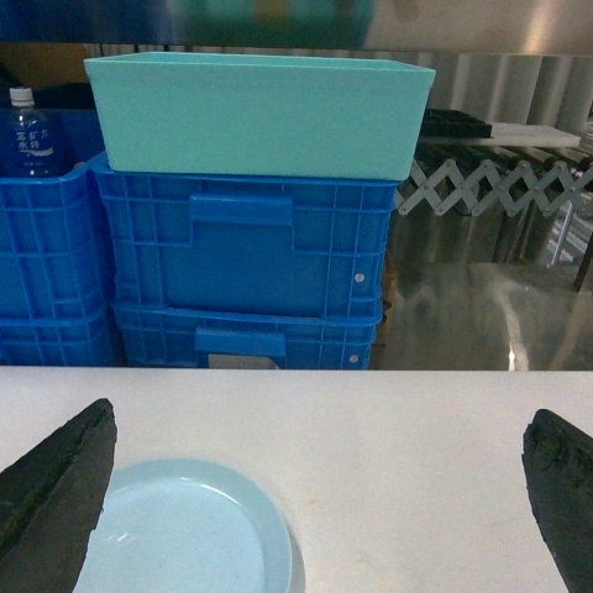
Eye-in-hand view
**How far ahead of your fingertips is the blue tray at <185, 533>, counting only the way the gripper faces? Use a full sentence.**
The fingertips would draw level with the blue tray at <185, 533> after a forward move of 6.1 in.

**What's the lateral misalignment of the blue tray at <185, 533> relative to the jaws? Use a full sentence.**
The horizontal offset in the image from the tool tip to the blue tray at <185, 533> is 3.1 in to the left.

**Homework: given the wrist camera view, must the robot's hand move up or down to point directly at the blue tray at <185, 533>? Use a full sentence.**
Per the wrist feed, pointing the jaws at the blue tray at <185, 533> needs a move down.

